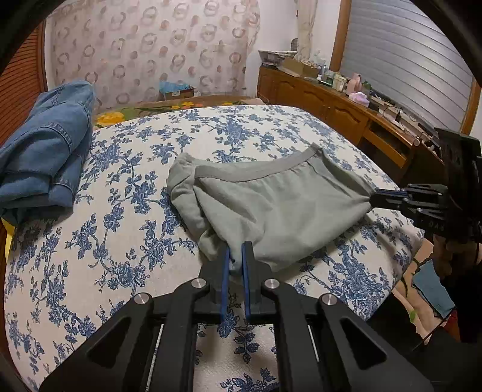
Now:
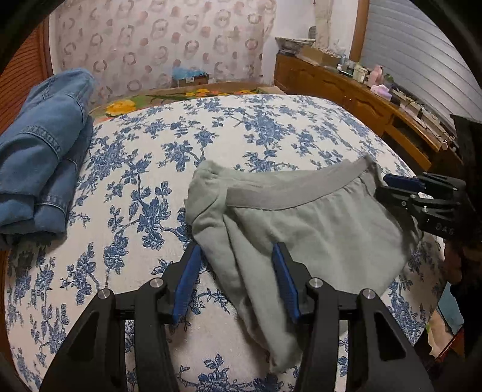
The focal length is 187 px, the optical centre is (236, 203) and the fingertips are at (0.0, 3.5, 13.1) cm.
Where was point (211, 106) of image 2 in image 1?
[191, 116]
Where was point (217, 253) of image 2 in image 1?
[187, 208]
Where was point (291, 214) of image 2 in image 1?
[243, 186]
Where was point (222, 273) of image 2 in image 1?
[190, 221]
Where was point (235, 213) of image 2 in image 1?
[200, 182]
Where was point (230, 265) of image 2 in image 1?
[196, 214]
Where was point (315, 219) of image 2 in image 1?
[262, 189]
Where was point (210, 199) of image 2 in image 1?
[184, 175]
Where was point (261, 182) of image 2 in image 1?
[223, 167]
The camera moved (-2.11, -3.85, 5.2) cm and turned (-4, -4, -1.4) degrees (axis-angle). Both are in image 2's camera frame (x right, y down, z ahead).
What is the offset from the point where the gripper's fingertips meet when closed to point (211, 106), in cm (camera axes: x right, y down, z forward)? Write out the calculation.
In image 1: (191, 116)
Lens distortion: too large to triangulate
Estimated depth: about 28.7 cm
Right of the camera: about -4.3 cm
Down from the camera: about -16.4 cm
From the fingertips = (right, down, depth) - fingertips = (-4.3, -16.4, 28.7) - (0.0, 3.5, 13.1) = (-4.3, -19.9, 15.6) cm
Between the fingers? no
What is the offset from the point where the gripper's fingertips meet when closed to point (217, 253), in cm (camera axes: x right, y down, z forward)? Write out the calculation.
In image 1: (187, 208)
Lens distortion: small
With the camera's turn undone = (187, 208) rotated by (4, 4, 1.4) degrees = (201, 194)
Disparity in y = 194 - 253 = -59 px
Pixels from centre = 194 - 203 = -9 px
Depth = (focal length * move down - pixels from centre * move ahead) / disparity = (187 * (-3.85) - (-9) * 5.2) / (-59) = (-719.95 - (-46.8)) / (-59) = -673.15 / (-59) = 11.4 cm
Right of the camera = (x - centre x) * depth / focal length = (217 - 236) * 11.4 / 187 = -1.2 cm
Down from the camera = (y - centre y) * depth / focal length = (253 - 203) * 11.4 / 187 = 3.0 cm
From the fingertips = (right, down, depth) - fingertips = (-1.2, 3.0, 11.4) - (0.0, 3.5, 13.1) = (-1.2, -0.5, -1.7) cm
Between the fingers? yes
